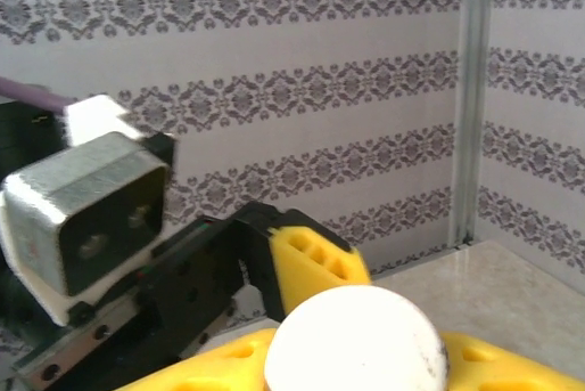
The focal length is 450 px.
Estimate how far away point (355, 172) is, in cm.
78.6
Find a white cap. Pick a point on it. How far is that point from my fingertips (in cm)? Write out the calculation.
Where the fingertips would meet: pixel (361, 356), depth: about 9.3 cm
White cap: pixel (353, 366), depth: about 6.8 cm
Ahead = object depth - fingertip depth = 6.8 - 9.3 = -2.5 cm
Right of the fingertips: about -0.1 cm
Down from the fingertips: about -0.8 cm
Distance = sqrt(ahead^2 + right^2 + down^2) = sqrt((-2.5)^2 + (-0.1)^2 + (-0.8)^2) = 2.6 cm
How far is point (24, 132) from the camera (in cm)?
19.2
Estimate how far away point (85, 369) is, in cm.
17.2
